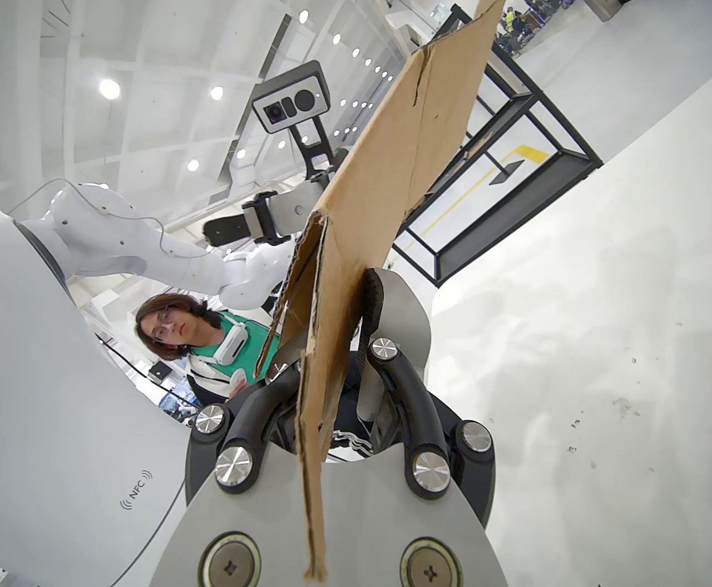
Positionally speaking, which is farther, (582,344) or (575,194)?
(575,194)

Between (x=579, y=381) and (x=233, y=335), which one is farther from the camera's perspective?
(x=233, y=335)

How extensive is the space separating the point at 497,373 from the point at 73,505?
42.9cm

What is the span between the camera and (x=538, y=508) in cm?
17.6

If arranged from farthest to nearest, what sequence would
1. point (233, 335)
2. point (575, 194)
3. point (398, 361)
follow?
point (233, 335) > point (575, 194) > point (398, 361)

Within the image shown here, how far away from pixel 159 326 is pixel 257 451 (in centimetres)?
99.8

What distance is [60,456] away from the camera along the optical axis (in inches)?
9.03

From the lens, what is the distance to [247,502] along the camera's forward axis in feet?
0.179

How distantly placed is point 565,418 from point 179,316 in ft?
3.285

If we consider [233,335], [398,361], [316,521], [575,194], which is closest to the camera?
[316,521]

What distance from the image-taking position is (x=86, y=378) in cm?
27.4

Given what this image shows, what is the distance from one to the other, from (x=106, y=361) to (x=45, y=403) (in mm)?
73

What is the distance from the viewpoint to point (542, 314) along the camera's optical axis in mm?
281

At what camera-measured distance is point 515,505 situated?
18.9 cm

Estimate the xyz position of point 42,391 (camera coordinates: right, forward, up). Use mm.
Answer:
(-279, 236, -94)

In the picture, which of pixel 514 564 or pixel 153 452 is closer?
pixel 514 564

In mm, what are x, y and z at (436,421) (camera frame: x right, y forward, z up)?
(26, 70, -35)

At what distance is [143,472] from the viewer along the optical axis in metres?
0.273

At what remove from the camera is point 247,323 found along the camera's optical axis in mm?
973

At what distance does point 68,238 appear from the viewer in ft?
1.136

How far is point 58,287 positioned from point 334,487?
38.5cm

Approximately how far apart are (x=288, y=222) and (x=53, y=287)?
271mm

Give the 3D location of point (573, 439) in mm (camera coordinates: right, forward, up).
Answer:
(178, 187, -112)
